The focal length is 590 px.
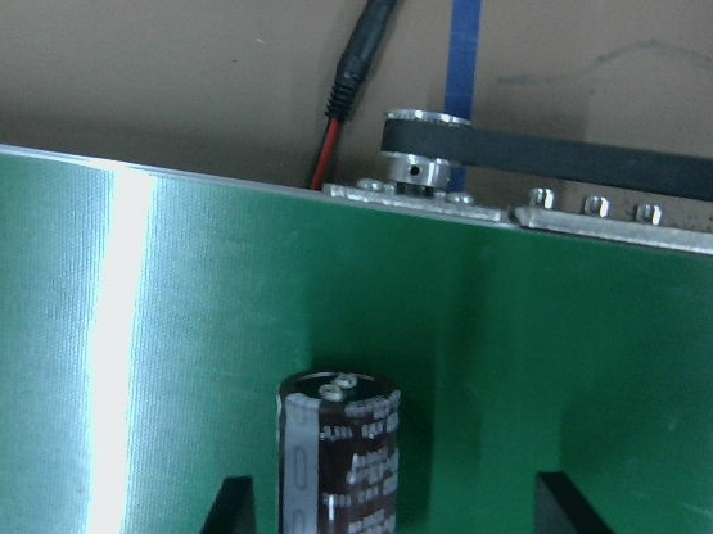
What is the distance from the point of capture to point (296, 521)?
0.470 feet

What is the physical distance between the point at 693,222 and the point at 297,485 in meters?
0.125

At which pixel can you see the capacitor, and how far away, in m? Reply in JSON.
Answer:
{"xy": [339, 478], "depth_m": 0.139}

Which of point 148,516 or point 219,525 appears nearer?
point 219,525

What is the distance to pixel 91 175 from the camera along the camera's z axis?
16.2 centimetres

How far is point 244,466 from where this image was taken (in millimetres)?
171

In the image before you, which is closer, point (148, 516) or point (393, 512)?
point (393, 512)

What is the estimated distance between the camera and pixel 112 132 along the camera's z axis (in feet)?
0.750

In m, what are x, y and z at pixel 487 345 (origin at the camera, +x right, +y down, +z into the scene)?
(0.036, 0.021, 0.161)

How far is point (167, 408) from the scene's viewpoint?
170 mm

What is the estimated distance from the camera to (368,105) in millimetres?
221

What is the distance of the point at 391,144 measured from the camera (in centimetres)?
18.3

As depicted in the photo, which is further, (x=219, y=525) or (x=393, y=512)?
(x=393, y=512)

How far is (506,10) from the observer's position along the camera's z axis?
214 mm

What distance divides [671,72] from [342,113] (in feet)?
0.388

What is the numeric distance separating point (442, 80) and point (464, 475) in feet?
0.450

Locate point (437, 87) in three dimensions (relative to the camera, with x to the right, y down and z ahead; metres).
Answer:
(0.030, -0.066, 0.219)

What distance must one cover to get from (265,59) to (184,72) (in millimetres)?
31
